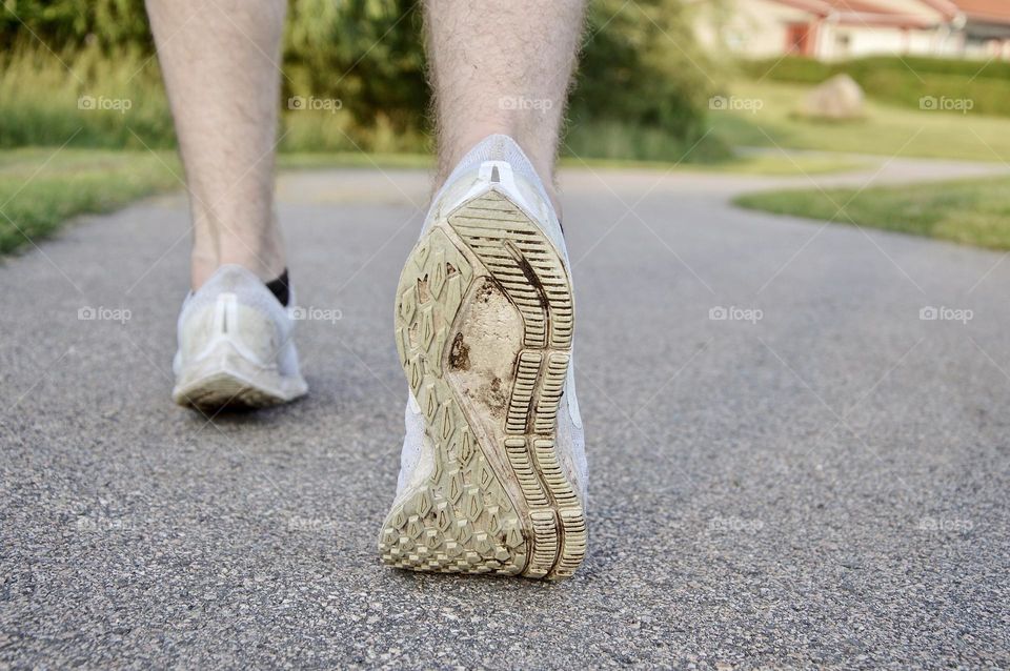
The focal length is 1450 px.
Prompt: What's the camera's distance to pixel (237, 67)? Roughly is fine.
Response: about 1163 millimetres

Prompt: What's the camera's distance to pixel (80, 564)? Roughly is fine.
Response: about 875 millimetres

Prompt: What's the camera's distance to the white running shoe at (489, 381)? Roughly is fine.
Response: about 835 millimetres

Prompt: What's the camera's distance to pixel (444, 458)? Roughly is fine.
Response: about 848 millimetres

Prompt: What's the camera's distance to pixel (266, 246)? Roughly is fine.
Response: about 1193 millimetres

